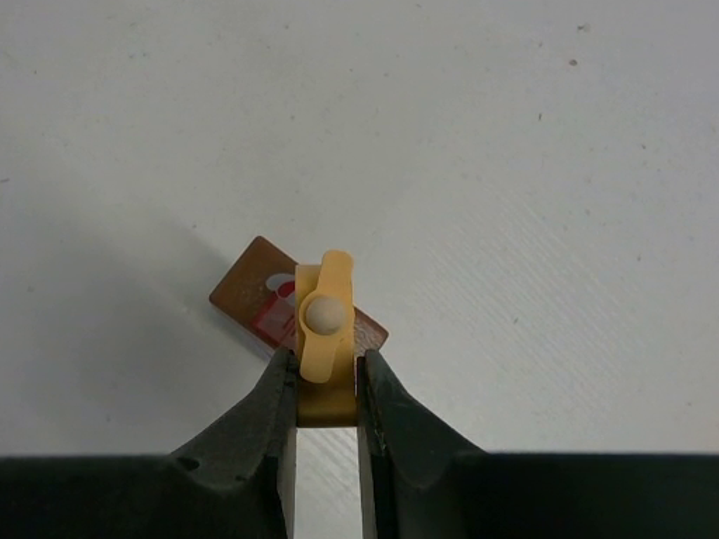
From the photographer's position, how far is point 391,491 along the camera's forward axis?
5.4cm

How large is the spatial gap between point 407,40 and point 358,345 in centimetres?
21.9

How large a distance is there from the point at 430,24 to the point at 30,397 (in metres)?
0.305

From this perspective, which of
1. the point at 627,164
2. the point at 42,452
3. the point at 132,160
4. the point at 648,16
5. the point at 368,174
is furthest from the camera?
the point at 648,16

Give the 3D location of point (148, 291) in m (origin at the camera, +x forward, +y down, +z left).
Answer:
(0.280, 0.011, 0.109)

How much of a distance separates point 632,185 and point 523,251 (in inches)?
3.50

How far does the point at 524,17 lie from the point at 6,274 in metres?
0.337

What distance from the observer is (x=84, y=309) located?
0.272 metres

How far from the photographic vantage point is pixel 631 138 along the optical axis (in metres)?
0.357

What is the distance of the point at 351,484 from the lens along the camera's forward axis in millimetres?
285

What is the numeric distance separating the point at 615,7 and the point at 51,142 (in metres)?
0.359

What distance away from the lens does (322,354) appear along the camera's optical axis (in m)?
0.138

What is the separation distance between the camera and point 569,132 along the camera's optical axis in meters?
0.348

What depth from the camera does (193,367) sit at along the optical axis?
27.8 centimetres

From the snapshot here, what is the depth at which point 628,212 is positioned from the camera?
348mm

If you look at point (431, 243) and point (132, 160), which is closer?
point (132, 160)

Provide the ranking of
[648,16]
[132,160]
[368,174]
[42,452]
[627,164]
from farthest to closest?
[648,16]
[627,164]
[368,174]
[132,160]
[42,452]

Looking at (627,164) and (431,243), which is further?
(627,164)

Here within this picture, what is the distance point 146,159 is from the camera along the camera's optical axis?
29.1 cm

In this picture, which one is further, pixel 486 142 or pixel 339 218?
pixel 486 142

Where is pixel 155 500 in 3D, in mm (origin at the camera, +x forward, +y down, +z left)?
(34, 15, 13)

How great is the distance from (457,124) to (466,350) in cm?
13.4

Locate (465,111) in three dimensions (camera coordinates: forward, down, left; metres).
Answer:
(0.335, -0.095, -0.063)
